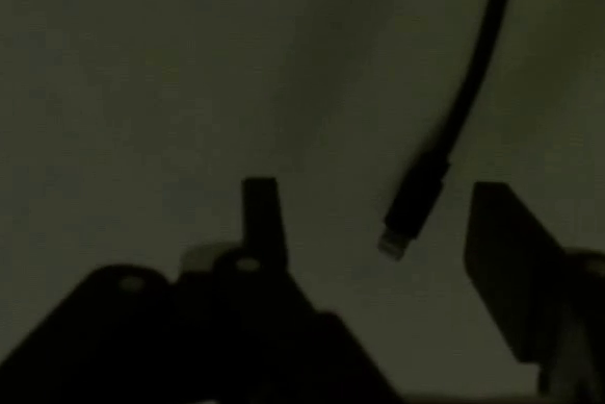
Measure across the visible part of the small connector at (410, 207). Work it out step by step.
Physical span ~ 2.9 cm
Endpoints: (387, 254), (436, 155)
Span in pixels = sqrt((436 - 387)**2 + (254 - 155)**2) = 110 px
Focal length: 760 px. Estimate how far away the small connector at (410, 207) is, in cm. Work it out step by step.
Distance = focal length * physical span / span in pixels = 760 * 2.9 / 110 = 20.0 cm
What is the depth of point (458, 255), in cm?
19.7
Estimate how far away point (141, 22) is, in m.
0.170
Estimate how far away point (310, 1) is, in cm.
17.0
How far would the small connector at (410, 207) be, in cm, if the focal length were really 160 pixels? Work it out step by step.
Distance = focal length * physical span / span in pixels = 160 * 2.9 / 110 = 4.2 cm
